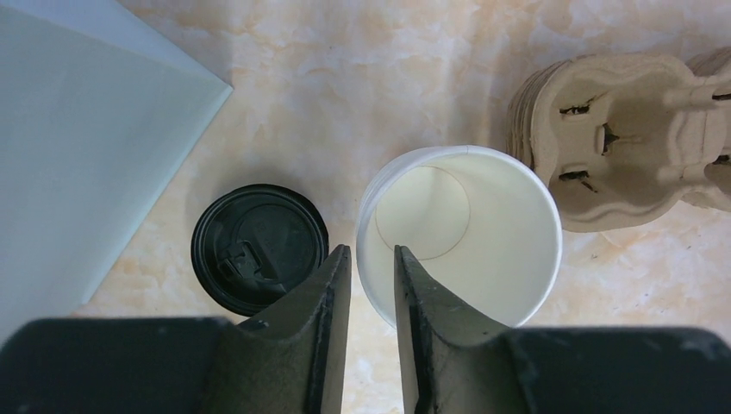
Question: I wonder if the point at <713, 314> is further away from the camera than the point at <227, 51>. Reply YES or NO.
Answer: YES

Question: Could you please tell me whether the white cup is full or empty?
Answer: The white cup is empty.

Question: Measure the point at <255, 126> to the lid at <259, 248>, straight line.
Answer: about 9.1 centimeters

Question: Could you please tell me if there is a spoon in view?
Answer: No, there isn't one.

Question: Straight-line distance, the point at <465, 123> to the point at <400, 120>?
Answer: about 5.1 centimeters

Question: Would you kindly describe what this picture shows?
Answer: A dark two-fingered gripper is held above a marbled surface with a white cup, a round black lid, a stack of brown molded cup carriers and a pale blue-grey object at the left.

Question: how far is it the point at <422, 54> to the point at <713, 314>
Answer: about 35.3 centimeters

